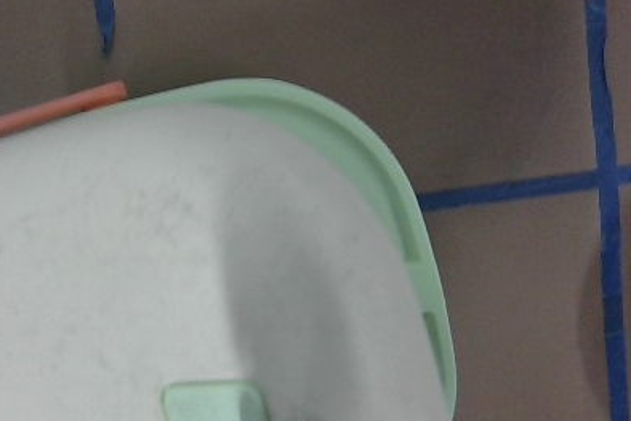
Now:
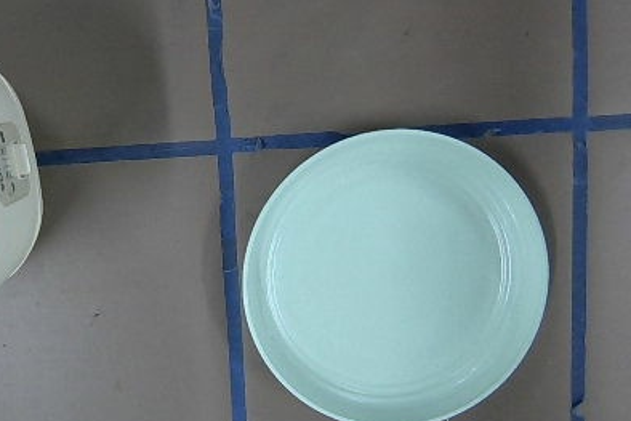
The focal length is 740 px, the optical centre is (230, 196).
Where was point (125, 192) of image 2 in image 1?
[477, 244]
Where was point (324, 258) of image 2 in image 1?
out of view
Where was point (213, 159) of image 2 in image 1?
[593, 194]
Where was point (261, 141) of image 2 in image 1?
out of view
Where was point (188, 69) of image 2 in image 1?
[559, 82]
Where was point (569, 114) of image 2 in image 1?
out of view
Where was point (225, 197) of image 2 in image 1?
[608, 242]
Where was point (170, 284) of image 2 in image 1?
[536, 353]
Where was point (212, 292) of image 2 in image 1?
[590, 360]
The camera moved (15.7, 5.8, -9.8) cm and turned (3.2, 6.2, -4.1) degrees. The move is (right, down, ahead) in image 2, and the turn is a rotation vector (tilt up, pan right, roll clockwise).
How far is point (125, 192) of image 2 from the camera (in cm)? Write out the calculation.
Match in image 1: (477, 244)
Lens distortion: small
With the camera's turn undone = (477, 244) rotated by (-3.2, -6.2, 4.1) degrees = (387, 298)
Shift in x = 387 - 125 = 262 px
Pixels from centre = 387 - 230 = 157 px
Depth = (focal length * move right - pixels from centre * move ahead) / shift = (740 * 15.7 - 157 * (-9.8)) / 262 = (11618 - (-1538.6)) / 262 = 13156.6 / 262 = 50.2 cm
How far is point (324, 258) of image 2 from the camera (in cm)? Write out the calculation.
Match in image 1: out of view, so can't triangulate
Estimated depth ≈ 49.9 cm
